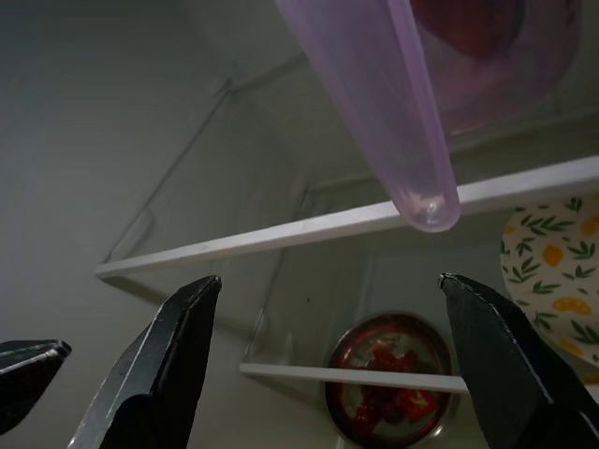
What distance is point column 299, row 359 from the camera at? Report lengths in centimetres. 46.2 cm.
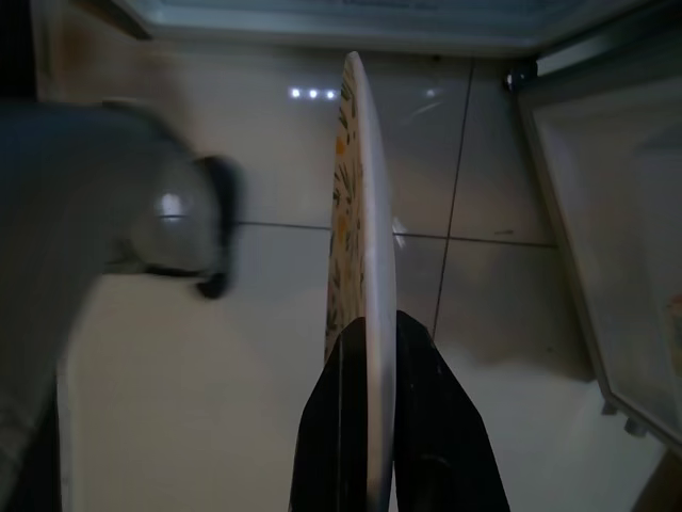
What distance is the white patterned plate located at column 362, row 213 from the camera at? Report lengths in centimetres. 9.2 cm.
